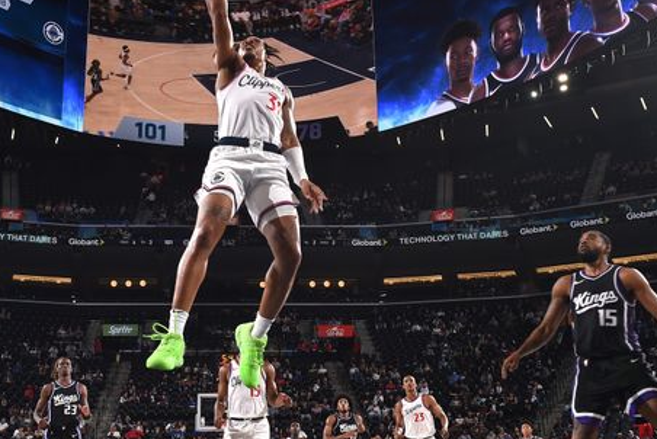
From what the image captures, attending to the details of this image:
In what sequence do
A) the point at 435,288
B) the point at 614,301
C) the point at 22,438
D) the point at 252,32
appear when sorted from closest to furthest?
the point at 614,301
the point at 22,438
the point at 252,32
the point at 435,288

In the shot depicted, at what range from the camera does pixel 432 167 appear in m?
41.1

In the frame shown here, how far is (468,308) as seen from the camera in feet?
125

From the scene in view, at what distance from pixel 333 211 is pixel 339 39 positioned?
9.23 m

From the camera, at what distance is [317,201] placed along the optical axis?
7.06 meters

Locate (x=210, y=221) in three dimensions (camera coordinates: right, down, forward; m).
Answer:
(-0.83, 0.02, 6.30)

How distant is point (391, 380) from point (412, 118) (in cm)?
960

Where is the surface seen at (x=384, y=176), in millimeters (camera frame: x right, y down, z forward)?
(2502, -1958, 41527)

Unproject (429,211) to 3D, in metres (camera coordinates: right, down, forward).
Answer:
(4.20, -0.35, 38.70)

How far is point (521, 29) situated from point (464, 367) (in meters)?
12.6

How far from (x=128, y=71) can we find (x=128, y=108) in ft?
4.37

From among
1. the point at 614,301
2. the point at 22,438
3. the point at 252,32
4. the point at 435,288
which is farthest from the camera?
the point at 435,288

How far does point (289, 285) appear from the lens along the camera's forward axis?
6.82 metres

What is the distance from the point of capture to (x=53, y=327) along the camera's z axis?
36.1 metres

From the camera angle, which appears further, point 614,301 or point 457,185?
point 457,185

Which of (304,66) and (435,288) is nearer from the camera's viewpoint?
(304,66)

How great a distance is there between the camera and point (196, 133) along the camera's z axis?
32142 millimetres

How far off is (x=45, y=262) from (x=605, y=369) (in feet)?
106

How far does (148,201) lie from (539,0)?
1869 centimetres

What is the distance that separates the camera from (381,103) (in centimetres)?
3154

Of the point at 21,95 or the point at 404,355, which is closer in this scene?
the point at 21,95

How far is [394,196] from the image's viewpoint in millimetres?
39992

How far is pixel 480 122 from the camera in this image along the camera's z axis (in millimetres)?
36572
